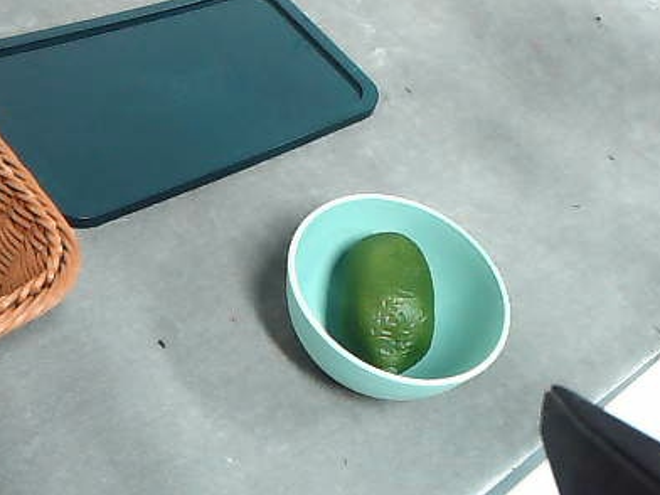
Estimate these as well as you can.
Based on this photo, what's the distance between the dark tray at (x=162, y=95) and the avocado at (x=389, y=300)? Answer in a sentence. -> The direct distance between the dark tray at (x=162, y=95) and the avocado at (x=389, y=300) works out to 22.1 centimeters.
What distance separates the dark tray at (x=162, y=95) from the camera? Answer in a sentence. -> The estimated depth of the dark tray at (x=162, y=95) from the camera is 50.8 centimeters.
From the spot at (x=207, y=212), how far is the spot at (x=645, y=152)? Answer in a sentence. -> The actual distance between the spot at (x=207, y=212) and the spot at (x=645, y=152) is close to 36.5 centimeters.
